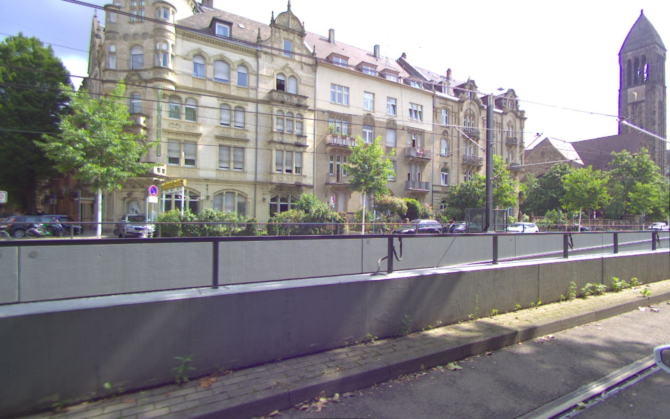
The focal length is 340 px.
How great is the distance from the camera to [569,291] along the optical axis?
19.4 feet

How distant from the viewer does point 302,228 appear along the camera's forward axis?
1043 inches

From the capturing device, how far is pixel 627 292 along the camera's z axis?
6301mm

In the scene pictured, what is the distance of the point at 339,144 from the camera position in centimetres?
3406

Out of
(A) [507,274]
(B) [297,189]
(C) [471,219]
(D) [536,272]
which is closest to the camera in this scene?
(A) [507,274]

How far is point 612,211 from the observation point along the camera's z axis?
58.7 metres

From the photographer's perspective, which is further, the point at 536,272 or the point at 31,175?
the point at 31,175

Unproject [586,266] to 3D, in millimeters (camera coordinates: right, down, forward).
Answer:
(4545, 954, 6277)

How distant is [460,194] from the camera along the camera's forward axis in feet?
121

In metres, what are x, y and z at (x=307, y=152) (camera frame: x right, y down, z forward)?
(-2.90, -5.47, 33.12)

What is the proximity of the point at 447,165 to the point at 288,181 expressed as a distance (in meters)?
22.3

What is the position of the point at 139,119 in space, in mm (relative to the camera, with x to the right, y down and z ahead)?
(-14846, -6599, 25683)

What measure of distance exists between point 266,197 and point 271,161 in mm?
3124

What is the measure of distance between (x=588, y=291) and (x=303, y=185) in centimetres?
2727

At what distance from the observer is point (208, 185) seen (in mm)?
28474

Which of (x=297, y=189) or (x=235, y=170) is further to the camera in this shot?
(x=297, y=189)

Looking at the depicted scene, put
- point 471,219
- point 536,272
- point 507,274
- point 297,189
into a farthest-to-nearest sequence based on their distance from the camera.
1. point 297,189
2. point 471,219
3. point 536,272
4. point 507,274

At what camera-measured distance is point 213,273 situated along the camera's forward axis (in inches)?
413

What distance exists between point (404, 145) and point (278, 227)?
801 inches

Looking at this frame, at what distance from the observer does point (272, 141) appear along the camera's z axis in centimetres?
3037

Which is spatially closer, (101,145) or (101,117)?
(101,145)

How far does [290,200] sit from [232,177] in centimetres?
582

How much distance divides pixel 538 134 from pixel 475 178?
22958 mm
